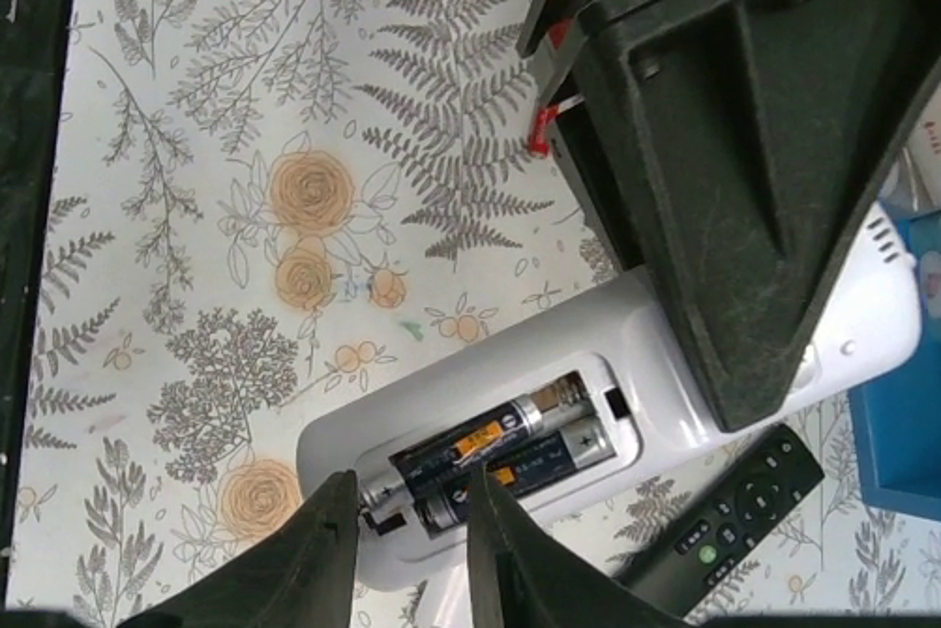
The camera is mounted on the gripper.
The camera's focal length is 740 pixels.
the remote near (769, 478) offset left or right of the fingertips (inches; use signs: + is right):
7
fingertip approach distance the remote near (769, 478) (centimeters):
13
